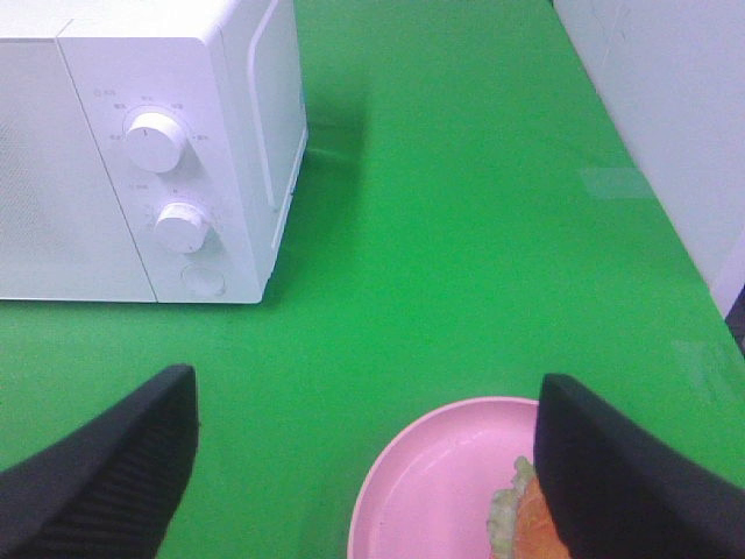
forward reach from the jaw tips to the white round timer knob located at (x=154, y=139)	28.5 centimetres
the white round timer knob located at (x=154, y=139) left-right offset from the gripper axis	13.6 centimetres to the left
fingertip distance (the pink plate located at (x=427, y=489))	29.8 centimetres
